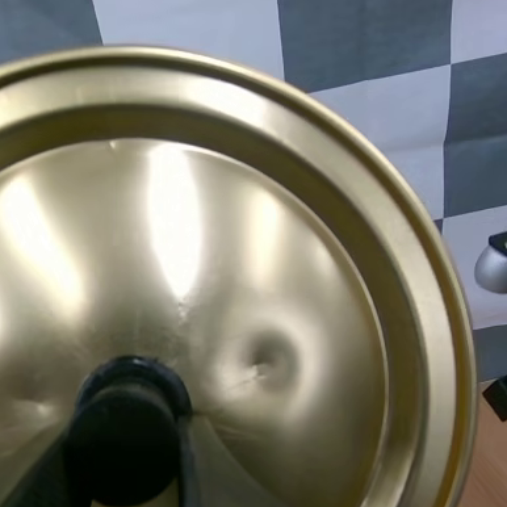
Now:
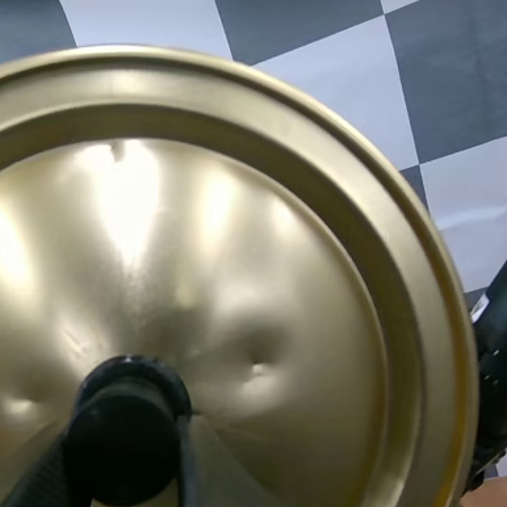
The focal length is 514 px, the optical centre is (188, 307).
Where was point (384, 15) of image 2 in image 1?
out of view
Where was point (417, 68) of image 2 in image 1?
out of view
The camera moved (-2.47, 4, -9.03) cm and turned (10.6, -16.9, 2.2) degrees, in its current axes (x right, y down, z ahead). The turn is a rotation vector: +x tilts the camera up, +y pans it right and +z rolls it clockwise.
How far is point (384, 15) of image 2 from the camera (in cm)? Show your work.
Same point in image 1: out of view, so can't triangulate
Estimated depth ≈ 51.7 cm
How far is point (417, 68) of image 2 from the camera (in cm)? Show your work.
Same point in image 1: out of view, so can't triangulate
Estimated depth ≈ 52.5 cm
